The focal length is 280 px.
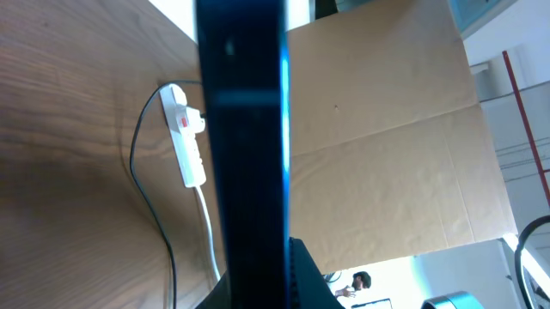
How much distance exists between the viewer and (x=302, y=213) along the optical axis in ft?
3.05

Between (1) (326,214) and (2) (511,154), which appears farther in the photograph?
(2) (511,154)

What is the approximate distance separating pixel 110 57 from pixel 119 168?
17.6 cm

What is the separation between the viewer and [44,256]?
0.25 metres

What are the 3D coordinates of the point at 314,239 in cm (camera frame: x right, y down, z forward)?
(12.6, 28.1, 92.5)

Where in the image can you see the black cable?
[131,159]

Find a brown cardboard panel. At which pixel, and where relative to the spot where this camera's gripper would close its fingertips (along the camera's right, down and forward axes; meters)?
(386,147), offset (0.345, -0.056, 0.781)

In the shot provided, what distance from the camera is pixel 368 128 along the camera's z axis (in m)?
0.89

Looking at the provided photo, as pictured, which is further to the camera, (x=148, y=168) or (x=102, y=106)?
(x=148, y=168)

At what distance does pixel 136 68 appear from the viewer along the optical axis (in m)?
0.48

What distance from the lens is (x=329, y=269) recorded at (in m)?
0.92

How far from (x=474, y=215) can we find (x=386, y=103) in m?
0.43

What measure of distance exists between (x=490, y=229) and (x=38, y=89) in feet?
3.53

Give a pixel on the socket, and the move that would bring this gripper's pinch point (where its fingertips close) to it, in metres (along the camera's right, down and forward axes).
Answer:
[186, 137], offset (-0.174, -0.066, 0.449)

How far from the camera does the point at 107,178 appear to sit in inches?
13.76

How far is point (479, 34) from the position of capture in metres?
2.03

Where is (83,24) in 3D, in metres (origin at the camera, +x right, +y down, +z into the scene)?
(-0.264, -0.178, 0.377)

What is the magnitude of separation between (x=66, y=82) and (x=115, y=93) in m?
0.08

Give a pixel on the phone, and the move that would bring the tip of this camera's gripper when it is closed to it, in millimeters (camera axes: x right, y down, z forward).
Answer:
(245, 147), offset (-5, -35, -46)

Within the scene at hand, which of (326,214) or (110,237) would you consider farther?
(326,214)

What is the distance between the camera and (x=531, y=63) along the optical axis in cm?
248.9
